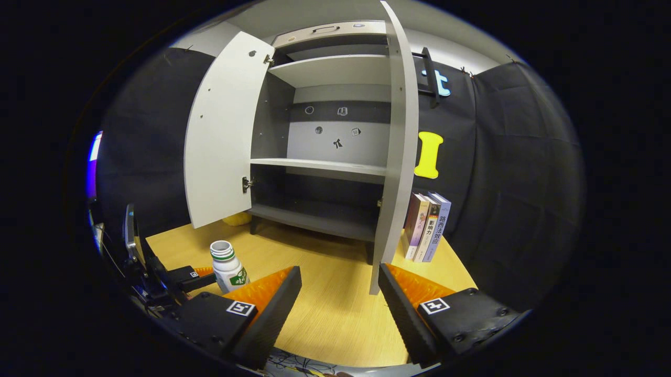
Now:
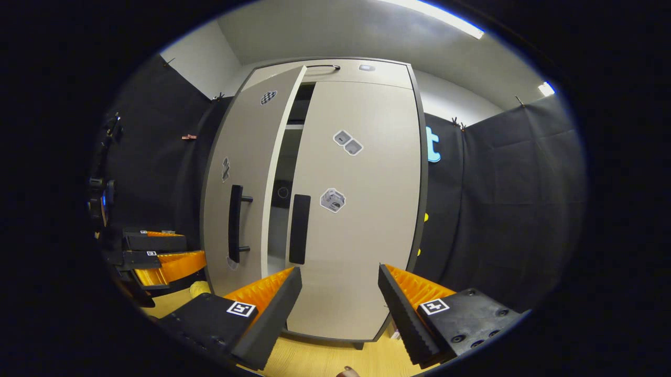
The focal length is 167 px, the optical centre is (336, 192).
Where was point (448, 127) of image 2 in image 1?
[458, 73]
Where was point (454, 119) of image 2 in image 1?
[462, 68]
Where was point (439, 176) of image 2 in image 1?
[452, 109]
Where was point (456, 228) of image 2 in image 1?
[474, 158]
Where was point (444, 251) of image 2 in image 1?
[463, 180]
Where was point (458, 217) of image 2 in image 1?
[475, 148]
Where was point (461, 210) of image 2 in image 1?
[476, 142]
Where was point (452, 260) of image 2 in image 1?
[472, 191]
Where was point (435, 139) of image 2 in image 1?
[443, 79]
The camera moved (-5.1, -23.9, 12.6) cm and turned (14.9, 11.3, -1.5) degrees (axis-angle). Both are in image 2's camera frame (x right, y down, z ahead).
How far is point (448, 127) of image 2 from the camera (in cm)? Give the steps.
In image 1: (458, 73)
Lens distortion: too large to triangulate
Estimated depth ≈ 89.8 cm
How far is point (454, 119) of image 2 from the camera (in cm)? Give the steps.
In image 1: (462, 68)
Lens distortion: too large to triangulate
Estimated depth ≈ 91.6 cm
